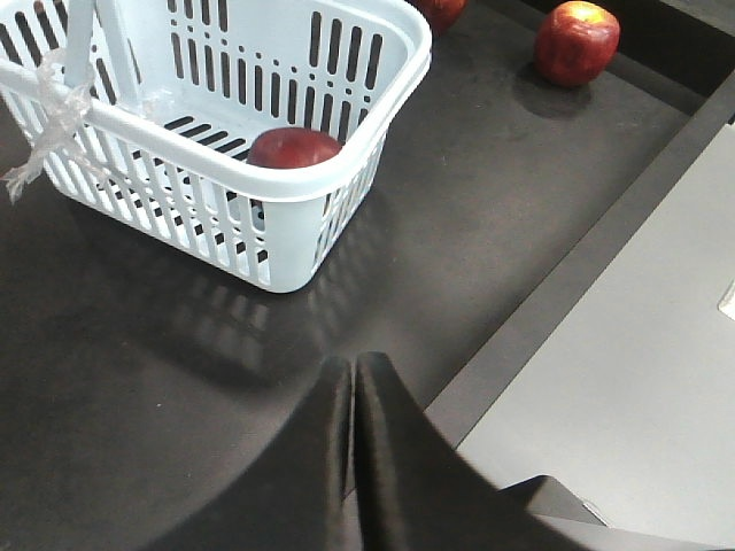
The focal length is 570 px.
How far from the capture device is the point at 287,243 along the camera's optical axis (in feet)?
1.171

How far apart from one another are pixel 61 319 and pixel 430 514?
0.391m

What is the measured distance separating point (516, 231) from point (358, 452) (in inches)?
16.12

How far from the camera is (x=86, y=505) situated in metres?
0.326

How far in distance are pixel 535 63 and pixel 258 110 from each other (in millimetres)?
306

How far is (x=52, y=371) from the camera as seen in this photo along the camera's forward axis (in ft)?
1.219

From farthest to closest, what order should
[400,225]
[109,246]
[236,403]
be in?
1. [400,225]
2. [109,246]
3. [236,403]

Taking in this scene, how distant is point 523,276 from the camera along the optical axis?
0.456 m

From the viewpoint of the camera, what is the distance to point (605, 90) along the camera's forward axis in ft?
2.012

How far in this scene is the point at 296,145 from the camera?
42.0 centimetres

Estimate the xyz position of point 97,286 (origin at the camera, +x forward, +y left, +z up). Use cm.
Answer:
(41.2, 18.4, -2.4)

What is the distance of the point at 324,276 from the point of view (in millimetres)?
438

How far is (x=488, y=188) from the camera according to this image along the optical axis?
1.675 ft

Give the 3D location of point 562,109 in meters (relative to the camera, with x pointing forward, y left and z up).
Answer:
(0.587, -0.215, 0.147)

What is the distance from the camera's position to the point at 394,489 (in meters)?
0.070

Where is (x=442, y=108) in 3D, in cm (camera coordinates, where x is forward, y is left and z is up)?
(57.1, -9.0, 14.5)

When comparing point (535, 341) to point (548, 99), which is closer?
point (535, 341)

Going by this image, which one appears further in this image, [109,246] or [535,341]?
[109,246]

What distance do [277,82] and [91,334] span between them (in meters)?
0.256

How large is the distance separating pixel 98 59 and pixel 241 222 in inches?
9.09

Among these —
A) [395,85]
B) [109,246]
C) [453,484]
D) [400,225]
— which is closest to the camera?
[453,484]

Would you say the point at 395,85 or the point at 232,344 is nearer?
the point at 395,85

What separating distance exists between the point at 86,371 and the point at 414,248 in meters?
0.253
